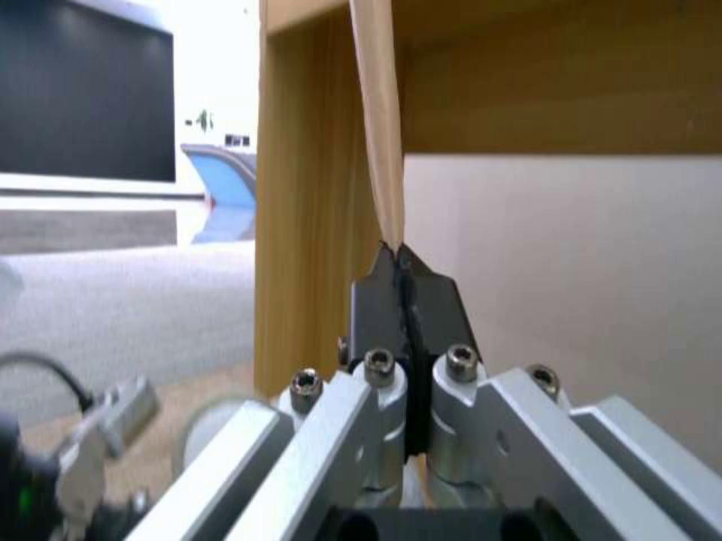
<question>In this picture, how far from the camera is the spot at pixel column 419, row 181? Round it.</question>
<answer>It's roughly 111 cm from the lens.</answer>
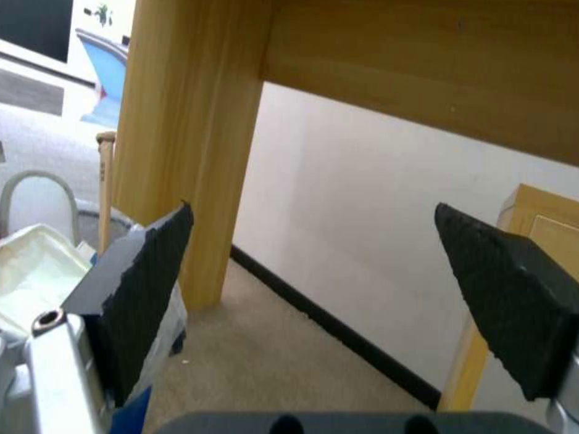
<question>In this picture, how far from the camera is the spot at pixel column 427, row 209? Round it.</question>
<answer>It's roughly 84 cm from the lens.</answer>
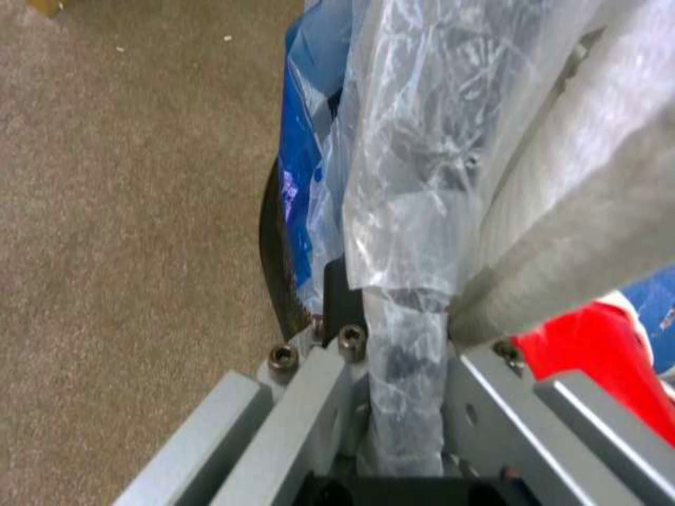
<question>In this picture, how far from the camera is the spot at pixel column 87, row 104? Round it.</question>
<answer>It's roughly 39 cm from the lens.</answer>
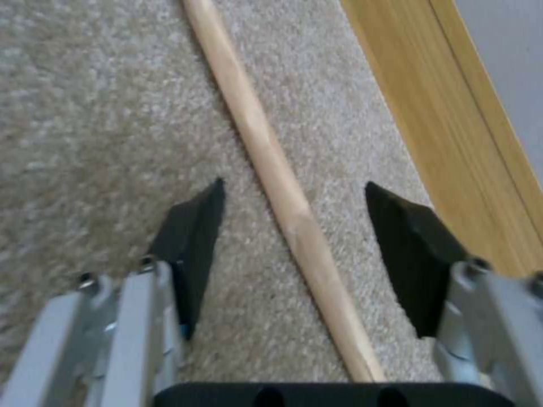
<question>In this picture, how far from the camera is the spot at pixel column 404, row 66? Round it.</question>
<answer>It's roughly 32 cm from the lens.</answer>
